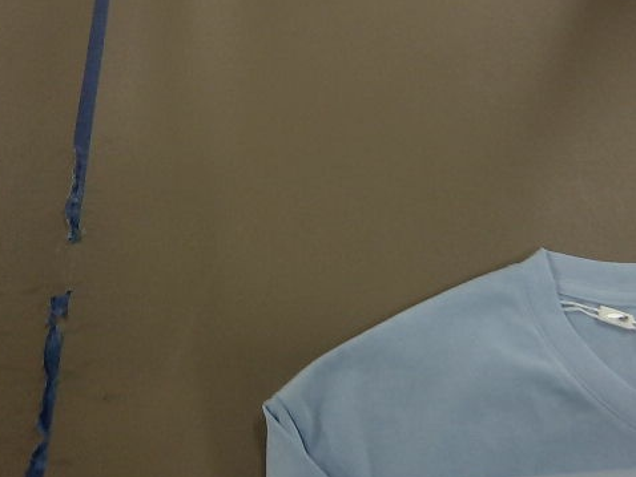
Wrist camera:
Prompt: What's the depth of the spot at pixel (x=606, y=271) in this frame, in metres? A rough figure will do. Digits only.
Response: 0.34

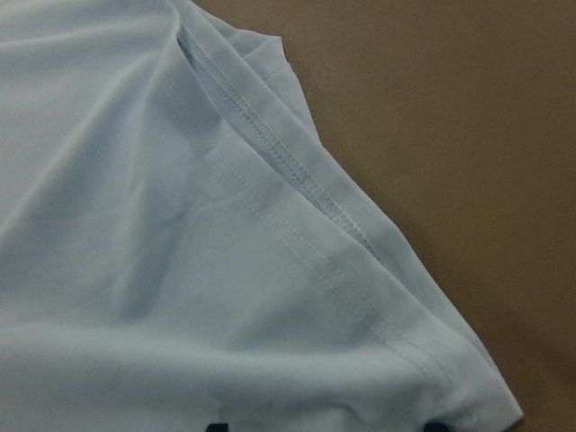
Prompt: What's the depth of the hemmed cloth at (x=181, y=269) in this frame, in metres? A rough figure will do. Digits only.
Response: 0.18

